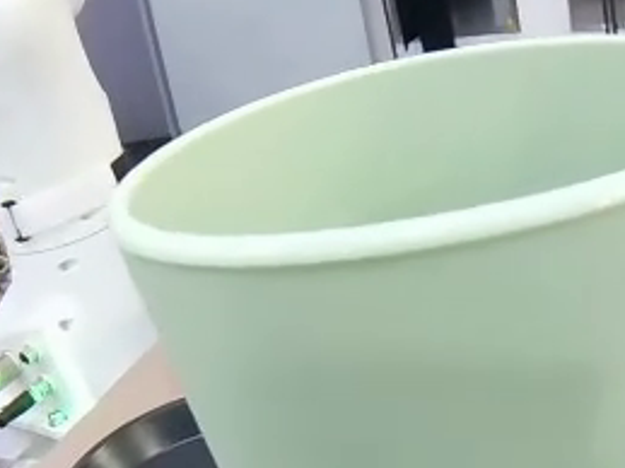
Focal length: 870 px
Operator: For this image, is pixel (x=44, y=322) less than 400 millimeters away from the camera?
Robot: no
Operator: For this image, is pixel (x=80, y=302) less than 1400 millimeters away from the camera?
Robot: yes
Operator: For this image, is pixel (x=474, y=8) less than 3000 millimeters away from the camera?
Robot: no
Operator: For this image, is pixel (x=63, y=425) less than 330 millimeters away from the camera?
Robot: no
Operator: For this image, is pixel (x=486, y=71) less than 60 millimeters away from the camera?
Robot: no
